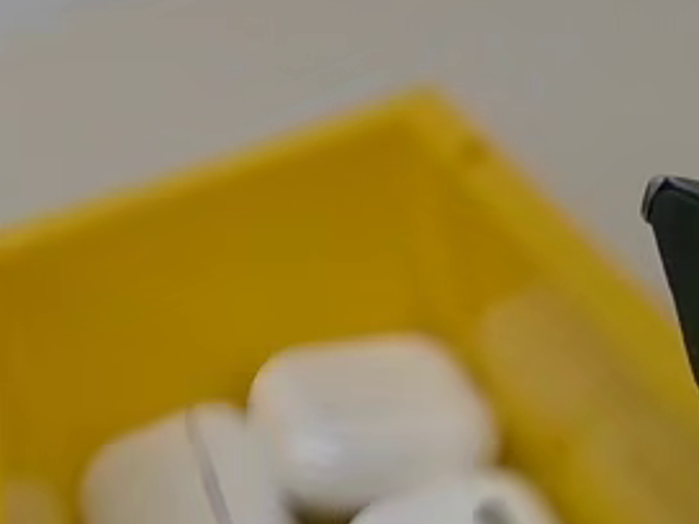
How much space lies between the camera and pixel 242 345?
0.224 m

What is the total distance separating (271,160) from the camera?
213 millimetres

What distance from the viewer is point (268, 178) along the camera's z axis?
214mm

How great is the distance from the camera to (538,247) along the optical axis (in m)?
0.181

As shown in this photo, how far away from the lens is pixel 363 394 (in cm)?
21.6

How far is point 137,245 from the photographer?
0.208 m

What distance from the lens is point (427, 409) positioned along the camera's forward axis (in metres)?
0.211

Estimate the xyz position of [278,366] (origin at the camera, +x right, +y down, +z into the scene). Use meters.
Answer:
(-0.016, 0.023, 0.226)

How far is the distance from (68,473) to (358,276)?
75 mm

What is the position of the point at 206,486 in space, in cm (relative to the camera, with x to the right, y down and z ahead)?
(-3.0, 4.6, 21.1)

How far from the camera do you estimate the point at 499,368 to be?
0.694ft

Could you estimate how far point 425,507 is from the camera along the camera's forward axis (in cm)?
19.6

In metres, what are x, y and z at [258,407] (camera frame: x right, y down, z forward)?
(-0.020, 0.031, 0.223)
